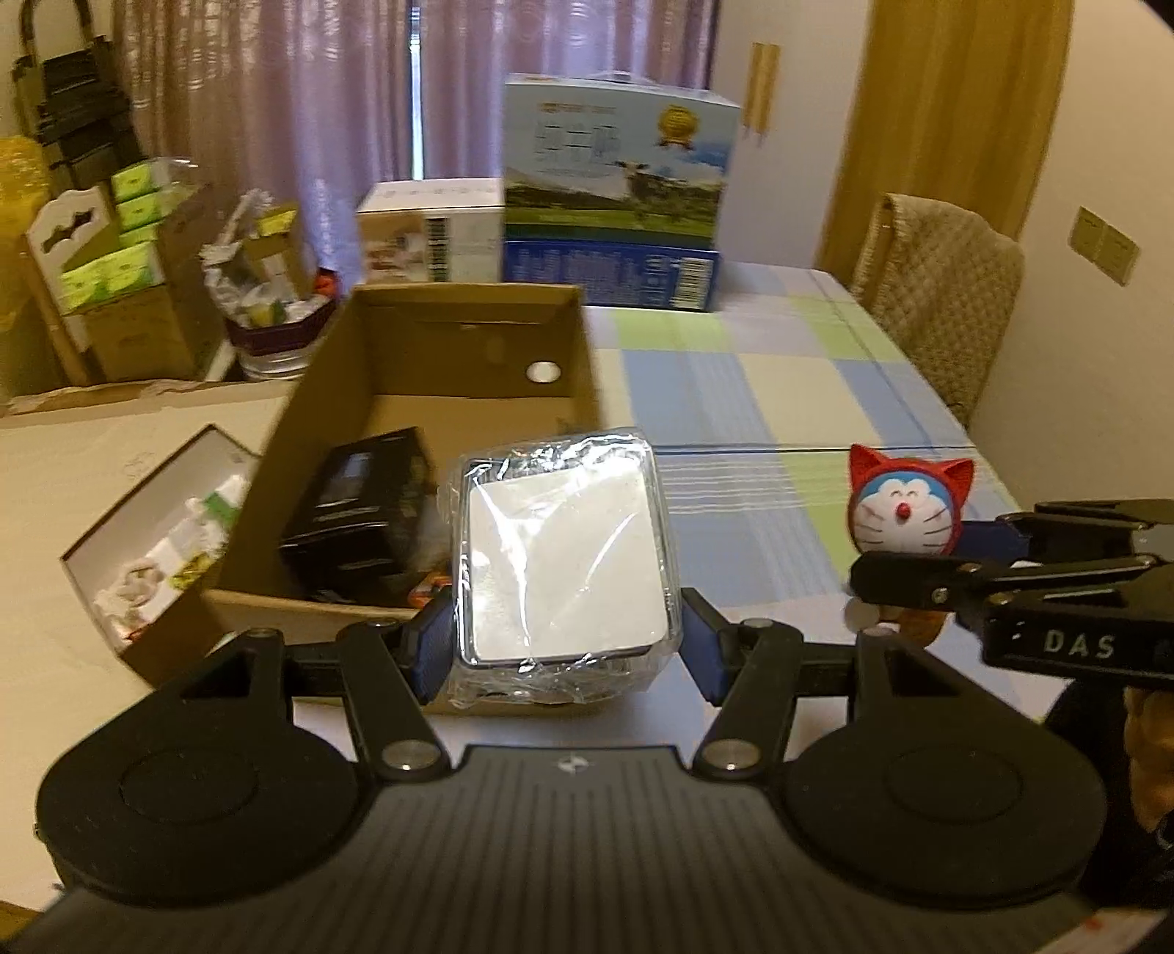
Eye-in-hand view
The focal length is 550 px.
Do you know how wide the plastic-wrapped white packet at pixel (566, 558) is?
roughly 5.9 cm

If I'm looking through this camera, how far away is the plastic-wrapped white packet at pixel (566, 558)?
Looks like 14.4 cm.

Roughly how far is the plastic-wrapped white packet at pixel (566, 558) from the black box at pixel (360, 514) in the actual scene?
My estimate is 22.7 cm.

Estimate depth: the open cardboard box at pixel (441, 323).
Close to 48.7 cm.

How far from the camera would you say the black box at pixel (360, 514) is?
The black box at pixel (360, 514) sits about 32.8 cm away.

